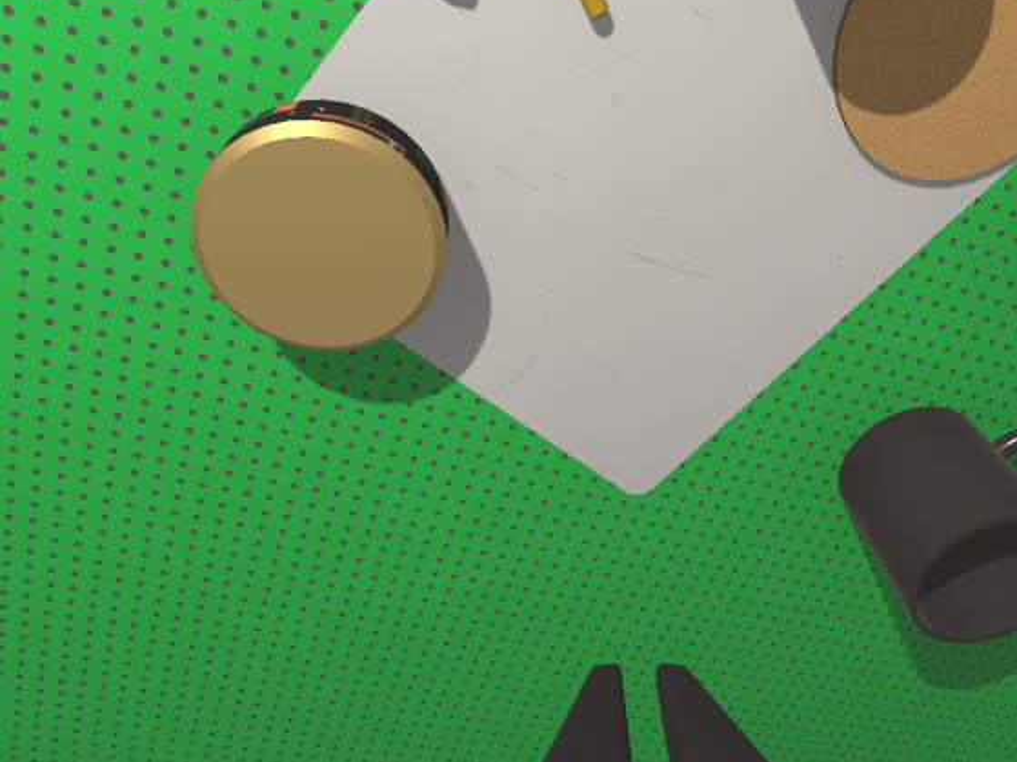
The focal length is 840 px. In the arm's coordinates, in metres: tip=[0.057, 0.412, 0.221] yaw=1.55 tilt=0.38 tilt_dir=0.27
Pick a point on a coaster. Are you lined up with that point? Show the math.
Coaster: at (968, 42)
Going straight down, the gripper lands at: (526, 164)
Gap right in the image ≈ 0.163 m
Gap up in the image ≈ 0.042 m
Image right, in the arm's axes = (cos(yaw), sin(yaw)) = (cos(1.55), sin(1.55)) = (0.021, 1.000)
Image up, in the arm's axes = (-sin(yaw), cos(yaw)) = (-1.000, 0.021)
Move = gap right * image right + gap up * image up = 0.163 * (0.021, 1.000) + 0.042 * (-1.000, 0.021) = (-0.039, 0.164) m
Target = tip + move = (0.057, 0.412) + (-0.039, 0.164) = (0.018, 0.576) m
Length of the move = sqrt((-0.039)^2 + 0.164^2) = 0.169 m
Lined up (within 0.02 m)? 0.169 >= 0.02, so no
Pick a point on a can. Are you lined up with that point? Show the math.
Can: at (321, 226)
Going straight down, the gripper lands at: (526, 164)
Gap right in the image ≈ -0.071 m
Gap up in the image ≈ -0.007 m
Image right, in the arm's axes = (cos(yaw), sin(yaw)) = (cos(1.55), sin(1.55)) = (0.021, 1.000)
Image up, in the arm's axes = (-sin(yaw), cos(yaw)) = (-1.000, 0.021)
Move = gap right * image right + gap up * image up = -0.071 * (0.021, 1.000) + (-0.007) * (-1.000, 0.021) = (0.006, -0.071) m
Target = tip + move = (0.057, 0.412) + (0.006, -0.071) = (0.063, 0.341) m
Length of the move = sqrt(0.006^2 + (-0.071)^2) = 0.071 m
Lined up (within 0.02 m)? 0.071 >= 0.02, so no
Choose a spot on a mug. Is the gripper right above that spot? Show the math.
Mug: at (956, 493)
Going straight down, the gripper lands at: (526, 164)
Gap right in the image ≈ 0.172 m
Gap up in the image ≈ -0.126 m
Image right, in the arm's axes = (cos(yaw), sin(yaw)) = (cos(1.55), sin(1.55)) = (0.021, 1.000)
Image up, in the arm's axes = (-sin(yaw), cos(yaw)) = (-1.000, 0.021)
Move = gap right * image right + gap up * image up = 0.172 * (0.021, 1.000) + (-0.126) * (-1.000, 0.021) = (0.130, 0.169) m
Target = tip + move = (0.057, 0.412) + (0.130, 0.169) = (0.187, 0.581) m
Length of the move = sqrt(0.130^2 + 0.169^2) = 0.213 m
Lined up (within 0.02 m)? 0.213 >= 0.02, so no
